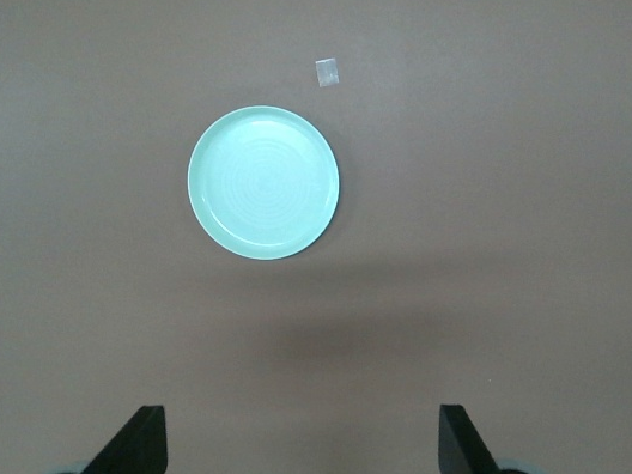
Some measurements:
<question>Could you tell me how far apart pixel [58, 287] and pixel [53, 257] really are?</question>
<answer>Close to 41 millimeters.</answer>
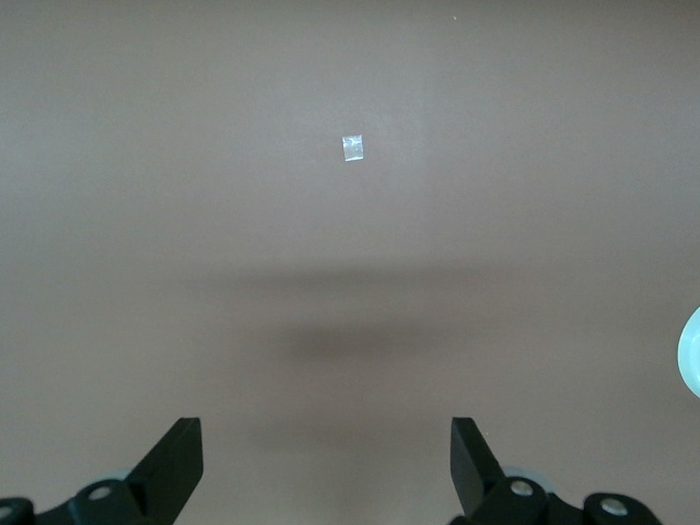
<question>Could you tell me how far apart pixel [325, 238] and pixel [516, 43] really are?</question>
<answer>Close to 337 millimeters.</answer>
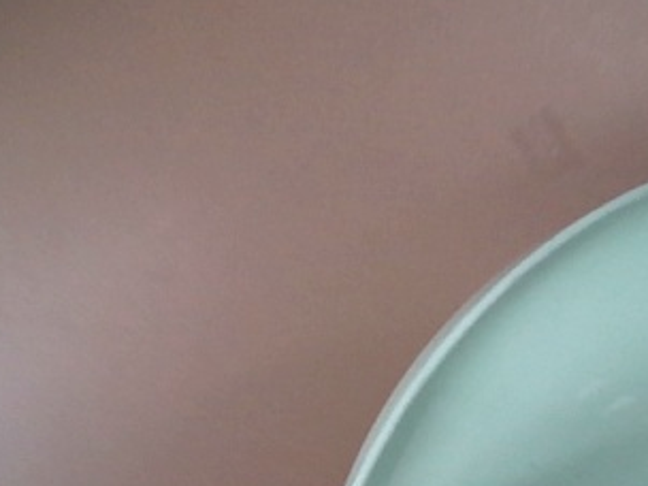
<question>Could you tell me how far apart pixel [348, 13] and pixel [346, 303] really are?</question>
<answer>Close to 136 millimeters.</answer>
